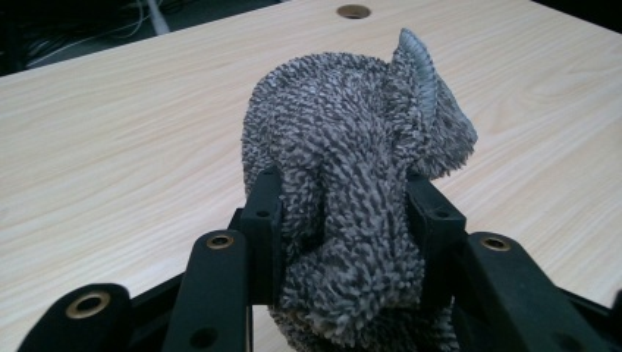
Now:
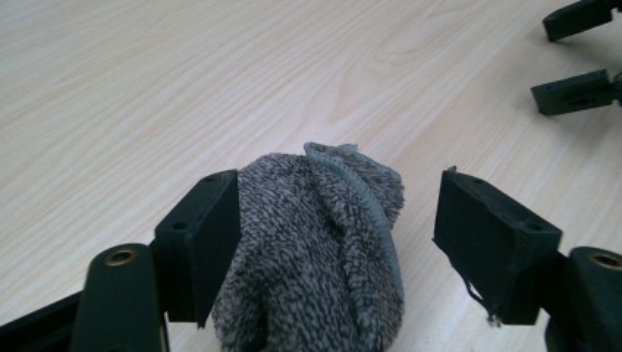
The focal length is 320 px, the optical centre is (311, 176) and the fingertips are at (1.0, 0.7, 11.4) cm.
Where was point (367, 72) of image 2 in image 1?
[518, 104]
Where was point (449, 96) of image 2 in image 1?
[591, 131]
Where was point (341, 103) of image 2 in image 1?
[499, 122]
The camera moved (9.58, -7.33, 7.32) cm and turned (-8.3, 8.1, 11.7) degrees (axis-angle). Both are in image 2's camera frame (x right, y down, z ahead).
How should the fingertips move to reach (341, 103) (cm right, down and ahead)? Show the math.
Same point in image 1: (499, 122)
Lens distortion: small
With the camera's turn undone = (499, 122) rotated by (8.3, -8.1, -11.7) degrees = (430, 46)
Disparity in x = 430 − 341 = 89 px
Pixels from centre = 430 − 311 = 119 px
Depth = (focal length × move right − pixels from centre × move ahead) ÷ disparity = (320 × 9.58 − 119 × 7.32) ÷ 89 = (3065.6 − 871.08) ÷ 89 = 2194.52 ÷ 89 = 24.7 cm
Right of the camera = (x − centre x) × depth ÷ focal length = (341 − 311) × 24.7 ÷ 320 = 2.3 cm
Down from the camera = (y − centre y) × depth ÷ focal length = (103 − 176) × 24.7 ÷ 320 = -5.6 cm
Offset = (right, down, depth) − fingertips = (2.3, -5.6, 24.7) − (1.0, 0.7, 11.4) = (1.3, -6.3, 13.3) cm
Between the fingers? no
